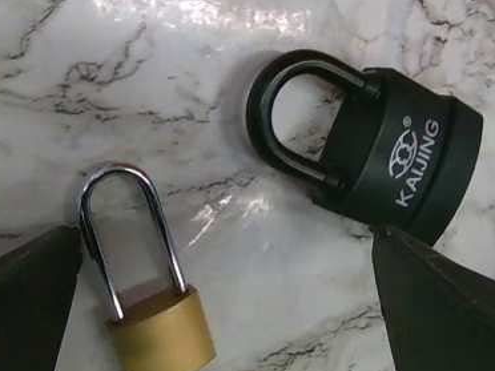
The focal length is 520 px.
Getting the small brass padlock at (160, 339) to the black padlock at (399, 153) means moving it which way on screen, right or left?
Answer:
right
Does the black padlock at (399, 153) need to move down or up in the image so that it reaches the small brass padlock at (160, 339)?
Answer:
down
